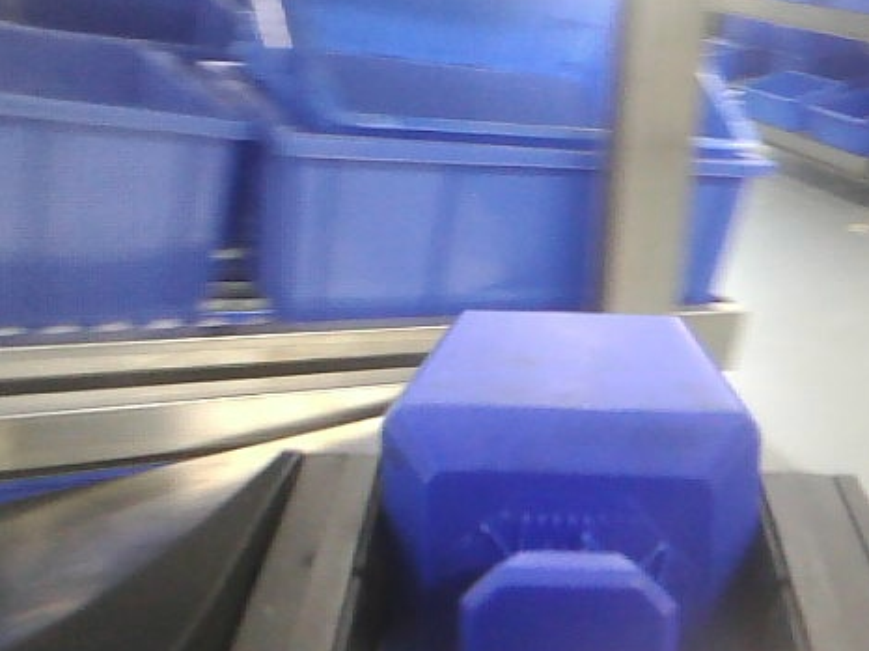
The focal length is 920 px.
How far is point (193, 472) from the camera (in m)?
0.677
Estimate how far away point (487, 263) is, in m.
0.805
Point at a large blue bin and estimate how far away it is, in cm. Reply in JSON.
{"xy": [571, 456], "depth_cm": 9.3}
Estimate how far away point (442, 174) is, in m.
0.748
